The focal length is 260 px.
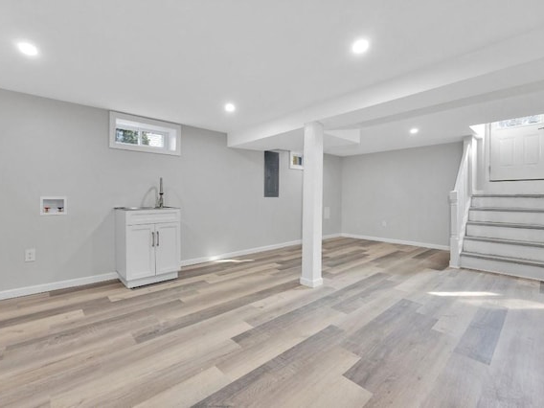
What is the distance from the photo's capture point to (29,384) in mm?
1511

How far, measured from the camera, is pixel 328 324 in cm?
232

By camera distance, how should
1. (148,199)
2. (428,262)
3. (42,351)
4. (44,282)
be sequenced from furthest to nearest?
(428,262) → (148,199) → (44,282) → (42,351)

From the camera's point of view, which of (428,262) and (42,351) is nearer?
(42,351)

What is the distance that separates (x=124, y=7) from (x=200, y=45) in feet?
1.81

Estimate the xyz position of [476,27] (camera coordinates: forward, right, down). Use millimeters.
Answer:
(1794, 1377, -1195)

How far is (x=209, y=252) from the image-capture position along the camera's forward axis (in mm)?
4455

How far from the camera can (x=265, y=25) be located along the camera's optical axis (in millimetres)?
1771

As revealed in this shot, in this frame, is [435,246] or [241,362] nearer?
[241,362]

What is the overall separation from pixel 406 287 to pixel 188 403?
9.28 feet

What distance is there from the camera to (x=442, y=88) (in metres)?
2.27

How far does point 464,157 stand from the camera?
476cm

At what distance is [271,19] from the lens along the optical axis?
1715mm

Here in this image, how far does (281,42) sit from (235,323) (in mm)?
2365

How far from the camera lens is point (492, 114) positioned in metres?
3.47

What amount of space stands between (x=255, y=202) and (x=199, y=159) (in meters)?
1.44

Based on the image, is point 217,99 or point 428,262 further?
point 428,262

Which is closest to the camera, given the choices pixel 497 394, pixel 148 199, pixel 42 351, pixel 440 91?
pixel 497 394

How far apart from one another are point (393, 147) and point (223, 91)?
4.43 metres

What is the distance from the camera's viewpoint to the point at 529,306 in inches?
109

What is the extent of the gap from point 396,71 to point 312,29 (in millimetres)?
1013

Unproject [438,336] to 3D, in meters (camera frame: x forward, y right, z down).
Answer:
(2.16, 1.36, 1.09)

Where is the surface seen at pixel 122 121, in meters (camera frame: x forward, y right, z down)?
(3.52, -2.11, -1.16)
